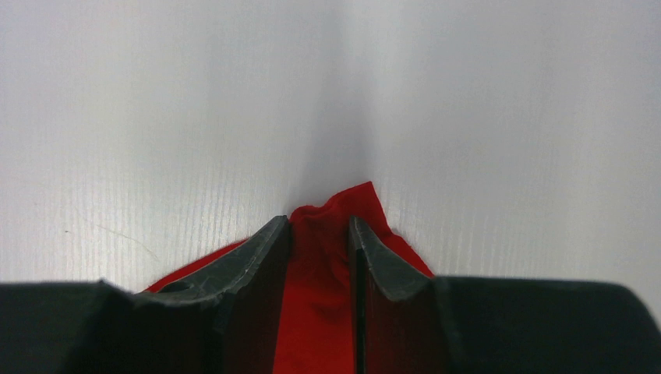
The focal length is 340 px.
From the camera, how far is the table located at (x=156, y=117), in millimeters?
150 millimeters from the camera.
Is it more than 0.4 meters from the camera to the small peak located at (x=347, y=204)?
nope
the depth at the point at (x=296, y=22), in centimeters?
I'd say 14.6 centimeters.
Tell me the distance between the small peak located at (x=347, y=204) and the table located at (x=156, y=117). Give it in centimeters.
roughly 9.4 centimeters
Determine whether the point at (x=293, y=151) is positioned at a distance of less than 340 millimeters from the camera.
yep
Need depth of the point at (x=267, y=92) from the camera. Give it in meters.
It's about 0.149 meters away.
